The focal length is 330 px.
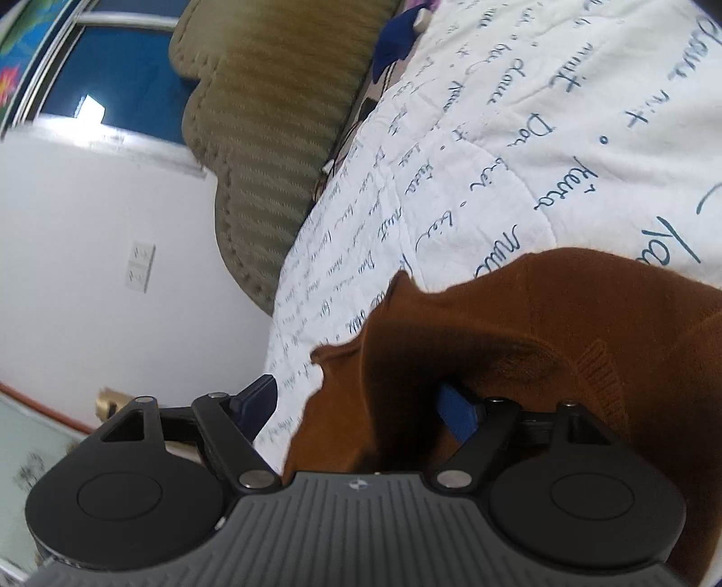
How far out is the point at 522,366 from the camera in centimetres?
11.7

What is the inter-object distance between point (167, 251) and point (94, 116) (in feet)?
2.189

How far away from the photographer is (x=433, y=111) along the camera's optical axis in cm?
29.1

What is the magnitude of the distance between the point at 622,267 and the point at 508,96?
16.2 cm

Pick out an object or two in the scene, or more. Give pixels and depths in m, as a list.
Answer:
- bedspread (518, 135): 0.177 m
- white wall (90, 225): 0.919 m

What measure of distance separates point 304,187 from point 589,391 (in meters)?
1.078

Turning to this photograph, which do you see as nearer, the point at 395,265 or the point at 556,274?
the point at 556,274

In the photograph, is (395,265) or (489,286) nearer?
(489,286)

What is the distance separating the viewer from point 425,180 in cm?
27.9

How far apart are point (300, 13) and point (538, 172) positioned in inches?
50.24

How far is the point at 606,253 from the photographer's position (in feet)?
0.351

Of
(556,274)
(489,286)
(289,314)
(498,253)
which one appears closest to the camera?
(556,274)

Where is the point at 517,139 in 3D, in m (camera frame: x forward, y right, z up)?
(0.178, 0.104, 0.101)

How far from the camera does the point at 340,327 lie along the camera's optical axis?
368mm

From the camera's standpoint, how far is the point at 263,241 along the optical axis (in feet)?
3.490

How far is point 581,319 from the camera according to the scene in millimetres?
105

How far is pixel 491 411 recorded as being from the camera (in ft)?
0.279

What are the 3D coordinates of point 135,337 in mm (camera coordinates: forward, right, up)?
(1038, -800, -141)
